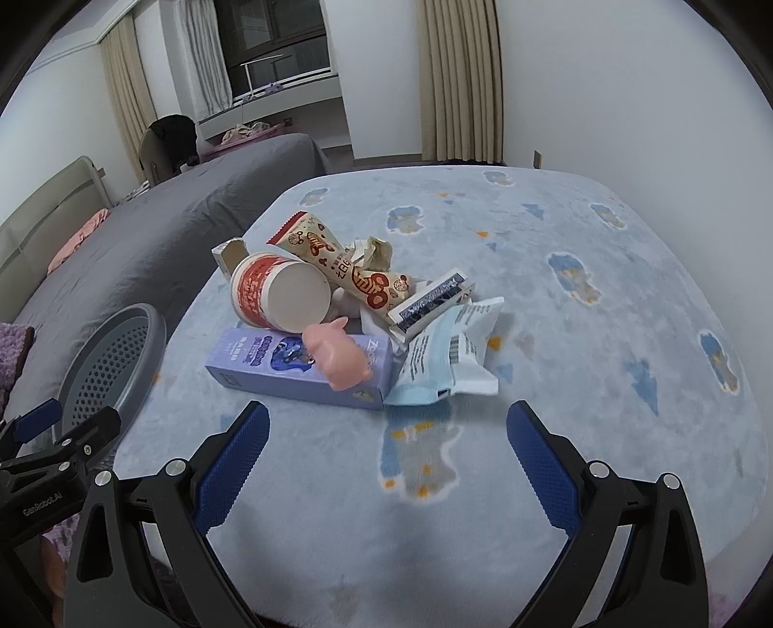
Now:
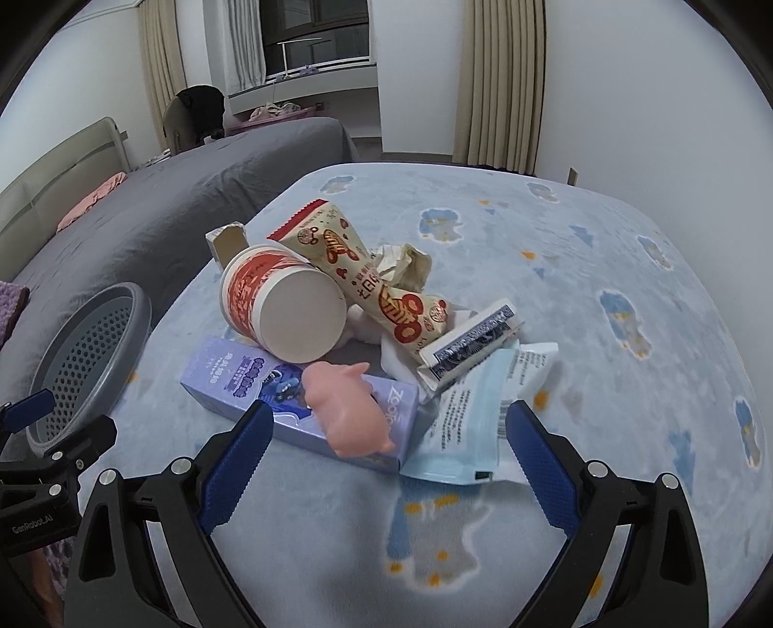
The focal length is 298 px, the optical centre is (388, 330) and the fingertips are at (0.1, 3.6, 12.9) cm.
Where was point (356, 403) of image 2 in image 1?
[340, 343]
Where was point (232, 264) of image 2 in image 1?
[238, 269]
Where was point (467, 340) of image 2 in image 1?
[425, 301]
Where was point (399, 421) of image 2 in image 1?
[376, 361]
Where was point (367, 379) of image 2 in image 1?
[351, 337]
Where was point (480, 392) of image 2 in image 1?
[436, 334]
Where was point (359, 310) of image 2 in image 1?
[341, 291]
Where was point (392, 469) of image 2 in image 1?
[377, 402]
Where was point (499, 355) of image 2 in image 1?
[452, 309]
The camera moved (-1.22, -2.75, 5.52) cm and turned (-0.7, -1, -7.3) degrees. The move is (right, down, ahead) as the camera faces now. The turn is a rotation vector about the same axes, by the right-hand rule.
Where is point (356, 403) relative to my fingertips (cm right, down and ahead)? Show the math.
Match in image 1: (340, 343)
Lens distortion: small
Without the rotation = (340, 343) rotated by (0.7, 1, 7.3) degrees = (344, 333)
Parallax in y = 333 - 403 = -70 px
Pixels from centre = 333 - 330 = 3 px
Depth = (focal length * move down - pixels from centre * move ahead) / parallax = (298 * (-2.75) - 3 * 5.52) / (-70) = (-819.5 - 16.56) / (-70) = -836.06 / (-70) = 11.9 cm
Right of the camera = (x - centre x) * depth / focal length = (356 - 388) * 11.9 / 298 = -1.3 cm
Down from the camera = (y - centre y) * depth / focal length = (403 - 330) * 11.9 / 298 = 2.9 cm
From the fingertips = (right, down, depth) - fingertips = (-1.3, 2.9, 11.9) - (0.1, 3.6, 12.9) = (-1.4, -0.7, -1.0) cm
Between the fingers? yes
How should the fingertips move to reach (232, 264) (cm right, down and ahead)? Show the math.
Match in image 1: (238, 269)
Lens distortion: large, but it has little effect on this depth
Without the rotation = (238, 269) rotated by (0.7, 1, 7.3) degrees = (253, 248)
Parallax in x = 253 - 232 = 21 px
Pixels from centre = 253 - 388 = -135 px
Depth = (focal length * move right - pixels from centre * move ahead) / parallax = (298 * (-1.22) - (-135) * 5.52) / 21 = (-363.56 - (-745.2)) / 21 = 381.64 / 21 = 18.2 cm
Right of the camera ≈ -10.8 cm
Down from the camera ≈ -4.6 cm
From the fingertips = (right, down, depth) - fingertips = (-10.8, -4.6, 18.2) - (0.1, 3.6, 12.9) = (-10.9, -8.2, 5.3) cm
Between the fingers? no
